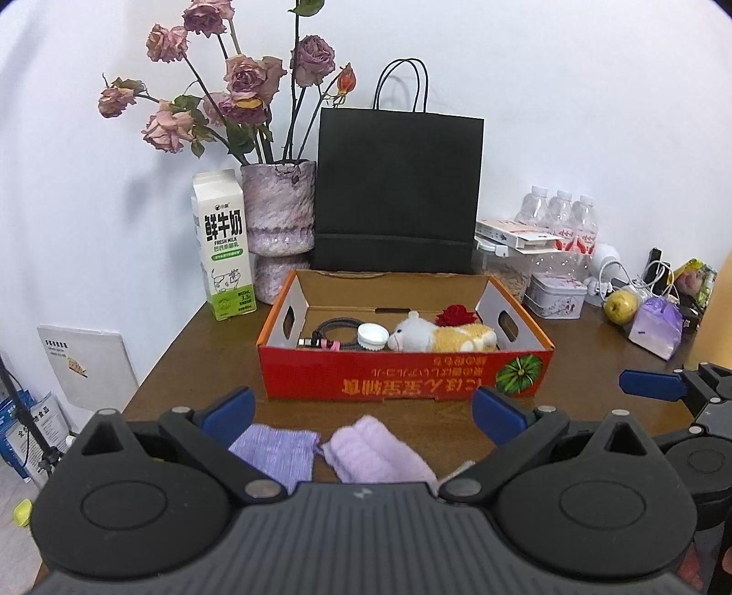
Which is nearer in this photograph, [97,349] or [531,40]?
[531,40]

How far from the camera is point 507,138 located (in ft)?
1.79

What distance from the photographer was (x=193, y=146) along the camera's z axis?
1.303 feet

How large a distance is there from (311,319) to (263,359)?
19.6 centimetres

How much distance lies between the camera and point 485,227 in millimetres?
555

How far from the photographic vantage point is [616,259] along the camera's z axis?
0.57m

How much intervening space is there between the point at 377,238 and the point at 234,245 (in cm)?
22.0

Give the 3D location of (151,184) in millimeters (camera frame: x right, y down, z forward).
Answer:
(-439, -248, 574)

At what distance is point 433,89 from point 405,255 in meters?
0.31

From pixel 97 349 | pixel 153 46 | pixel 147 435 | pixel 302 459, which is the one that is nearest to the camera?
pixel 147 435

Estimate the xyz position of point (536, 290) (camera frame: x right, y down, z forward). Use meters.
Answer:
(0.313, -0.026, 0.563)

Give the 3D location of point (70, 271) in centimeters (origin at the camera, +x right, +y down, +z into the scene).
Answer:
(-76.9, -8.9, 64.6)

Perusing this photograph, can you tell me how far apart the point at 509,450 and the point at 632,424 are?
4.1cm

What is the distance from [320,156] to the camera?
1.545 feet

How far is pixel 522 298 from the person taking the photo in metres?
0.57

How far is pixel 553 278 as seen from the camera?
1.865 ft

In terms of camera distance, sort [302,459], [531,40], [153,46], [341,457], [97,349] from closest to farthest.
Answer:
[341,457]
[302,459]
[153,46]
[531,40]
[97,349]

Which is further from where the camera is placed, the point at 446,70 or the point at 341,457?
the point at 446,70

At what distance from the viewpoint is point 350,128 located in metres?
0.46

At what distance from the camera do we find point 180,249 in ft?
2.09

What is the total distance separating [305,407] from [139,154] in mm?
612

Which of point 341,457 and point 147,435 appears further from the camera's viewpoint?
point 341,457

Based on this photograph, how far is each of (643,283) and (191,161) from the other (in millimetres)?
1041
